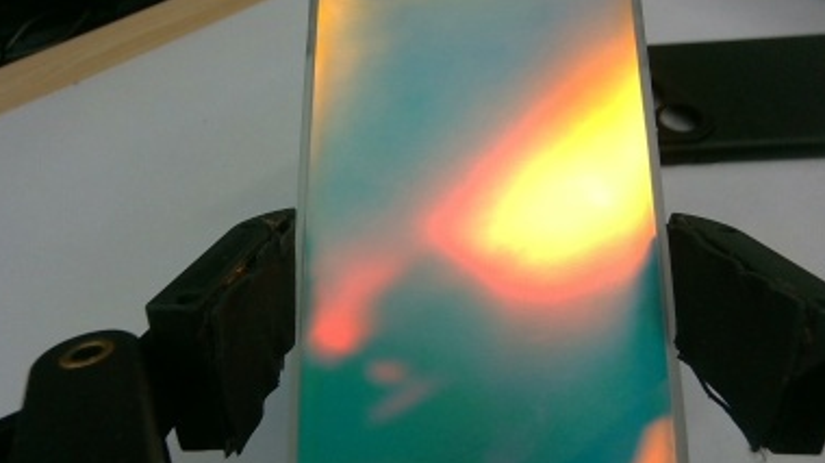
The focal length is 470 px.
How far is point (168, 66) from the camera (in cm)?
29.6
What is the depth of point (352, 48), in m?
0.088
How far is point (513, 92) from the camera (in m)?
0.087
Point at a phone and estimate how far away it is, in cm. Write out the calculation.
Location: (485, 366)
Opposite edges: (300, 223), (661, 223)
Span in the image = 661 - 300 = 361 px
Physical span ≈ 6.4 cm
Depth = focal length · physical span / span in the image = 470 · 6.4 / 361 = 8.3 cm
